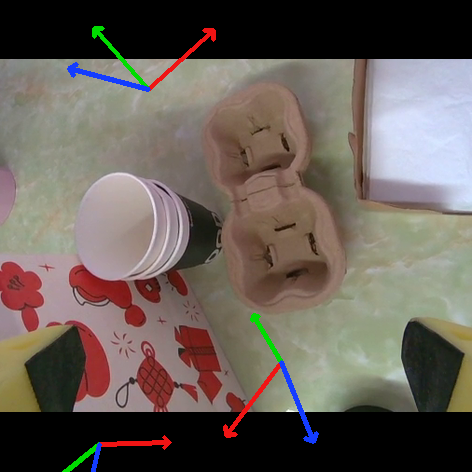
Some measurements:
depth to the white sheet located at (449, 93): 308 mm
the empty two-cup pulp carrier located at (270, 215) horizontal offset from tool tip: right 31 mm
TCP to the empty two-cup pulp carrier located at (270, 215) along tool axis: 232 mm
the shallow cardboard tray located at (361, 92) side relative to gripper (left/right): right
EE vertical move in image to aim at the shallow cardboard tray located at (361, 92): up
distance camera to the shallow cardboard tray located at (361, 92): 329 mm
